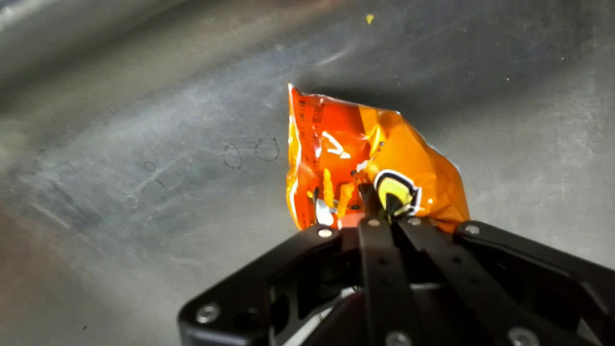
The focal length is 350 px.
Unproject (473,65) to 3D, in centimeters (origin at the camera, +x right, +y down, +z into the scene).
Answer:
(8.7, -5.8, 18.6)

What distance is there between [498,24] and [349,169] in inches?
4.23

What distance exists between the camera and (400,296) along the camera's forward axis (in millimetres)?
83

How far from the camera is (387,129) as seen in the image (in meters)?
0.148

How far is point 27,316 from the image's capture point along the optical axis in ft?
0.677

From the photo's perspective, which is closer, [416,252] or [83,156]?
[416,252]

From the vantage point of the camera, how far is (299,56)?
18.6cm

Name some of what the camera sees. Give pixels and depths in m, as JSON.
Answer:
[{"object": "grey sink floor", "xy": [168, 206], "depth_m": 0.244}, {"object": "packet", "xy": [332, 129], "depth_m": 0.155}]

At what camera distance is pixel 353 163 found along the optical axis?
0.497ft

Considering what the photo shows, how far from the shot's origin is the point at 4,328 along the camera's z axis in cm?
19.4

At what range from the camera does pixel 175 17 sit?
0.174 metres

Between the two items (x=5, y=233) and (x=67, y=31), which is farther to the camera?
(x=5, y=233)

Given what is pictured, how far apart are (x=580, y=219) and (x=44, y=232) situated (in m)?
0.354

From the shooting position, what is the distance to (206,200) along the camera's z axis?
24.1cm

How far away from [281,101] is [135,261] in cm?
17.2

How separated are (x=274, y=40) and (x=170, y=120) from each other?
0.078 m

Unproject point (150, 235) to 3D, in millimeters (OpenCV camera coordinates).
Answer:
(-116, 45, 258)

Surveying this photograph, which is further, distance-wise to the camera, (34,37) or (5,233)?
(5,233)
